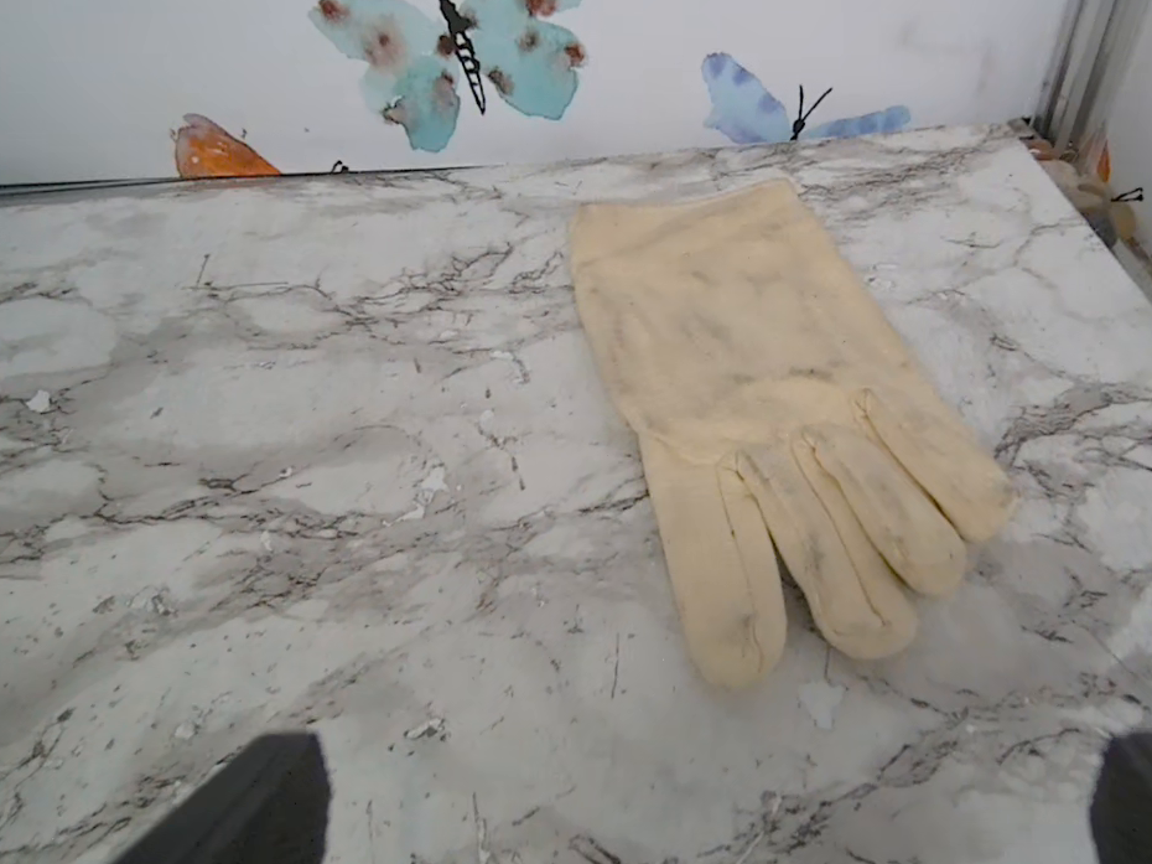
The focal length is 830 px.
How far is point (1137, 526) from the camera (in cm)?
31.6
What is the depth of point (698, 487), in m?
0.32
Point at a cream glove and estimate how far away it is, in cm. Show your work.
Pixel: (766, 401)
Opposite edges: (641, 459), (922, 370)
Span in the image = √((922 - 641)² + (459 - 370)²) = 295 px
Physical span ≈ 12.3 cm
Depth = focal length · physical span / span in the image = 830 · 12.3 / 295 = 34.6 cm
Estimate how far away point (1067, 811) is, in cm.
24.7
